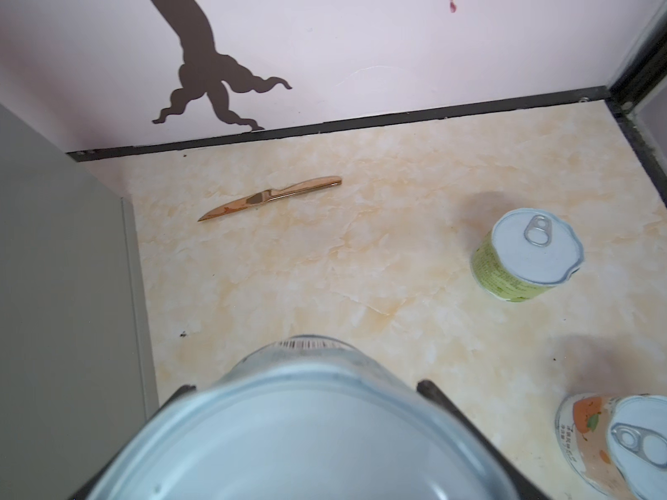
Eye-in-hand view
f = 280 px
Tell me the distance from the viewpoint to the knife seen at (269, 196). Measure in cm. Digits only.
40.2
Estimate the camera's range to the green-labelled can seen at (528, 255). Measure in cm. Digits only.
28.3
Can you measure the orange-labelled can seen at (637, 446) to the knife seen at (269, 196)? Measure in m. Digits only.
0.408
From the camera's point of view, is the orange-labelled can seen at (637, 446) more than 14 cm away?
Yes.
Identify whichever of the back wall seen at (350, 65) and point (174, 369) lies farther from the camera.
back wall seen at (350, 65)
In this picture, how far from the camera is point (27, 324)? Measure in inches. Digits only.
8.0
